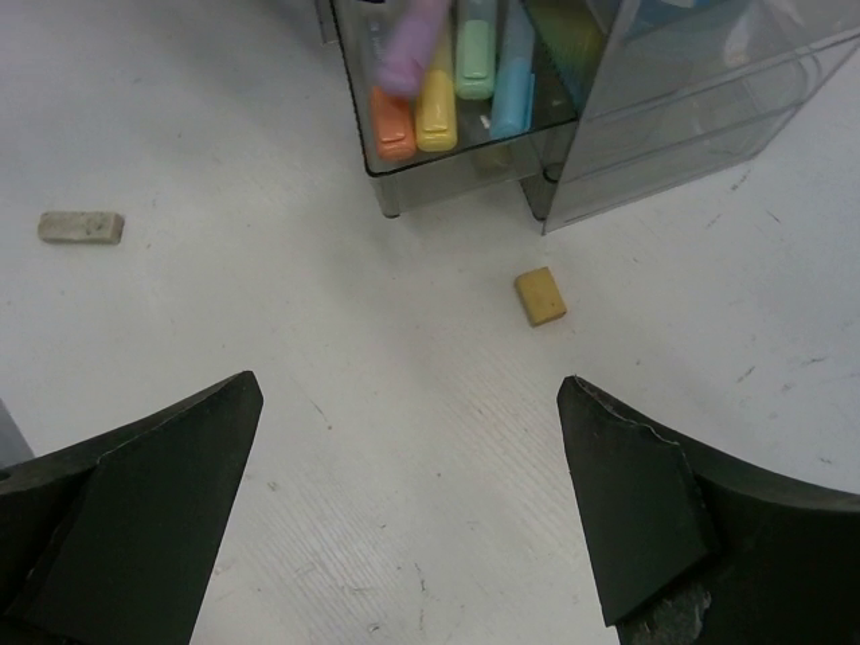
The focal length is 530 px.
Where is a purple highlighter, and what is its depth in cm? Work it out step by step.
Position in the image: (407, 57)
Edges: (391, 36), (433, 52)
Size in pixels = √((433 - 391)² + (52 - 36)²) = 45 px
Actual size ≈ 2.4 cm
Distance = focal length · actual size / size in pixels = 530 · 2.4 / 45 = 28.3 cm
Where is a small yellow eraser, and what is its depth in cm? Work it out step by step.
Position in the image: (544, 305)
Edges: (530, 272), (550, 319)
Size in pixels = √((550 - 530)² + (319 - 272)²) = 51 px
Actual size ≈ 3.2 cm
Distance = focal length · actual size / size in pixels = 530 · 3.2 / 51 = 33.3 cm
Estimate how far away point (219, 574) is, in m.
0.305
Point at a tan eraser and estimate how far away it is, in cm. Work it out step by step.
Position in the image: (61, 227)
Edges: (38, 227), (122, 227)
Size in pixels = 122 - 38 = 84 px
Actual size ≈ 5.9 cm
Distance = focal length · actual size / size in pixels = 530 · 5.9 / 84 = 37.2 cm
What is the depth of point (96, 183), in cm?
38.2
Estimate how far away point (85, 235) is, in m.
0.359
